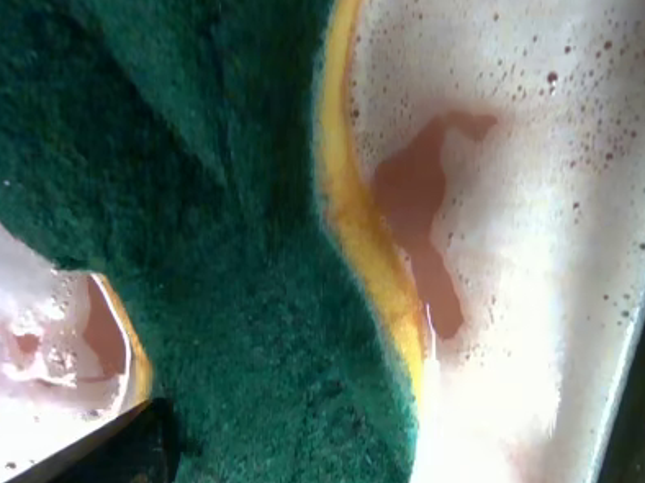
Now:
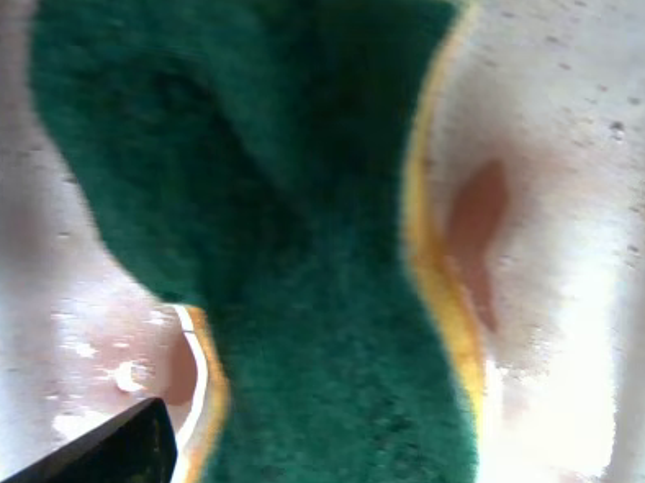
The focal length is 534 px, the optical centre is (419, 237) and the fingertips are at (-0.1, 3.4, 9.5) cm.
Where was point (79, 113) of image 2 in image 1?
out of view
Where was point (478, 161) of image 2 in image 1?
[418, 119]
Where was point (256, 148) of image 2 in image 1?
[150, 94]
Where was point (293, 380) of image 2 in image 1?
[214, 347]
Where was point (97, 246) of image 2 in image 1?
out of view
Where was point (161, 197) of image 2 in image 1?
[43, 150]
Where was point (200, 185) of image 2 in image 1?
[89, 137]
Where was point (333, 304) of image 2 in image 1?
[252, 265]
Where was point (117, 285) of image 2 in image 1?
[16, 262]
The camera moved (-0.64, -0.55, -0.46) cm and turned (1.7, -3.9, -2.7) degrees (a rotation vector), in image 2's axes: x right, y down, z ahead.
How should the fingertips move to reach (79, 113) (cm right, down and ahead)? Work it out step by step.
Same point in image 1: out of view, so can't triangulate
Estimated depth ~ 8.4 cm
Right of the camera = (x - centre x) * depth / focal length = (79 - 419) * 8.4 / 534 = -5.3 cm
Down from the camera = (y - centre y) * depth / focal length = (113 - 237) * 8.4 / 534 = -2.0 cm
From the fingertips = (right, down, depth) - fingertips = (-5.3, -2.0, 8.4) - (-0.1, 3.4, 9.5) = (-5.2, -5.4, -1.1) cm
Between the fingers? no
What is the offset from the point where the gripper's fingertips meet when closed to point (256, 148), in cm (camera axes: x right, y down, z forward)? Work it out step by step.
Same point in image 1: (150, 94)
Lens distortion: small
Without the rotation = (150, 94) rotated by (-1.7, 3.9, 2.7) degrees = (202, 104)
Shift in x = 202 - 256 = -54 px
Pixels from centre = 202 - 419 = -217 px
Depth = (focal length * move right - pixels from centre * move ahead) / shift = (534 * (-0.64) - (-217) * (-0.46)) / (-54) = (-341.76 - 99.82) / (-54) = -441.58 / (-54) = 8.2 cm
Right of the camera = (x - centre x) * depth / focal length = (256 - 419) * 8.2 / 534 = -2.5 cm
Down from the camera = (y - centre y) * depth / focal length = (148 - 237) * 8.2 / 534 = -1.4 cm
From the fingertips = (right, down, depth) - fingertips = (-2.5, -1.4, 8.2) - (-0.1, 3.4, 9.5) = (-2.4, -4.8, -1.3) cm
Between the fingers? no
